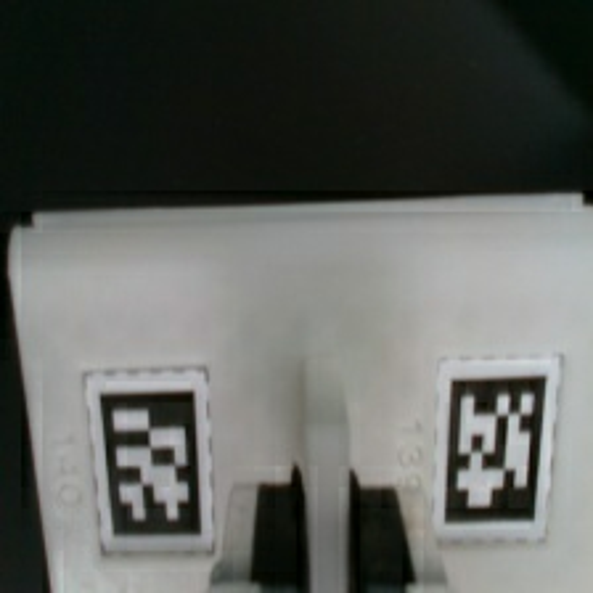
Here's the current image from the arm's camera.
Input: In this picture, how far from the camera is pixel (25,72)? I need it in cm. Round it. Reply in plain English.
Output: Along the camera's viewing axis, pixel (25,72) is 14 cm out.
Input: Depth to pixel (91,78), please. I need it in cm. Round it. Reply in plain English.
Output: Pixel (91,78) is at a depth of 14 cm.
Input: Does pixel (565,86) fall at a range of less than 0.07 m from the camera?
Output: no
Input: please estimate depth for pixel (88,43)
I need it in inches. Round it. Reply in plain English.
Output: Relative to the camera, pixel (88,43) sits at a depth of 5 in.
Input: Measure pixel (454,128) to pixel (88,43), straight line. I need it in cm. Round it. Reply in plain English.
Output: The straight-line distance between pixel (454,128) and pixel (88,43) is 12 cm.
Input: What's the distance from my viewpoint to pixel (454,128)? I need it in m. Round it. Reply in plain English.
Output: From the viewpoint of this photo, pixel (454,128) is 0.14 m away.
